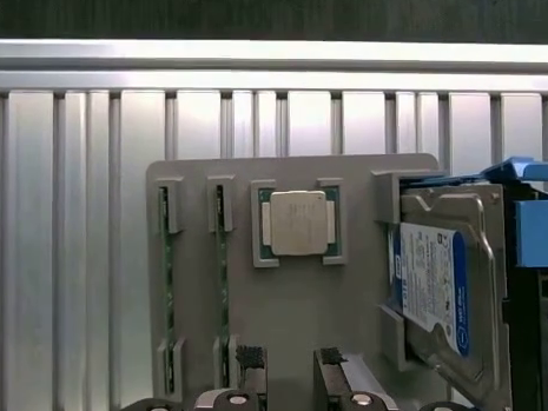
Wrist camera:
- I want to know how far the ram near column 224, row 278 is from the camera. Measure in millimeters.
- Around 321 mm.
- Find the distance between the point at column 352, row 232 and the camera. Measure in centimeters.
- Roughly 33.0 cm.
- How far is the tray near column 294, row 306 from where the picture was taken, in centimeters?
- 32.8 cm, roughly.
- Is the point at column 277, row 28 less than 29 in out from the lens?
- No
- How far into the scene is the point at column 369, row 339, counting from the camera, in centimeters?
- The depth is 33.3 cm.
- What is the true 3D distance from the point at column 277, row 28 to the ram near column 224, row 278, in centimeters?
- approx 98.7 cm
